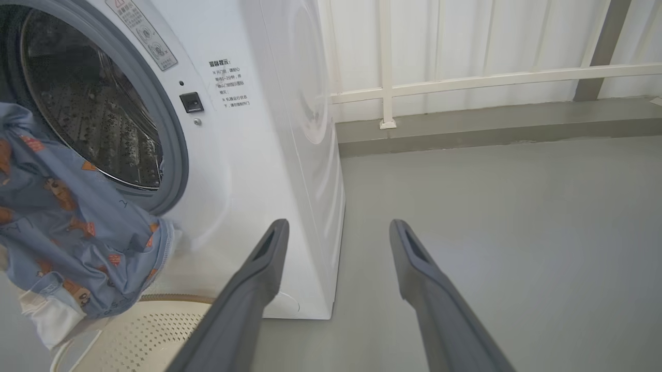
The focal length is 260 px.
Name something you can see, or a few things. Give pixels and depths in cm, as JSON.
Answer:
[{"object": "basket", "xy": [155, 335], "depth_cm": 52.3}]

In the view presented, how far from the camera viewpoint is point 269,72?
0.900 feet

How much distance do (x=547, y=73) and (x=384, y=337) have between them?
1.145 meters

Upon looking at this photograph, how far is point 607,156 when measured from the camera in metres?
0.818

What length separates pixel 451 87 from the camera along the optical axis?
100.5cm

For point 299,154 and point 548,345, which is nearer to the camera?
point 299,154

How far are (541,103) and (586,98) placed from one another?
18.8cm

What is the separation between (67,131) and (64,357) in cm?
44.2

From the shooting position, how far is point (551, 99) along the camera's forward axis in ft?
3.571

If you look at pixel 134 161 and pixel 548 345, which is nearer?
pixel 548 345

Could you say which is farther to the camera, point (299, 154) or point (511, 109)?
point (511, 109)

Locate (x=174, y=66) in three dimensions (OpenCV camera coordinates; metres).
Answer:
(-0.172, -0.130, 0.270)

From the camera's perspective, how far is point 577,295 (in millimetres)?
473

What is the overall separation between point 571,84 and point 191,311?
156.8 cm

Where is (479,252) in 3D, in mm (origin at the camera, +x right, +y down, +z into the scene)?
(346, 159, 595)

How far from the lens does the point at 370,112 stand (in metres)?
1.165

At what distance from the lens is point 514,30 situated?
0.912 m

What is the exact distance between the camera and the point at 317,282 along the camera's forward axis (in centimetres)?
44.1
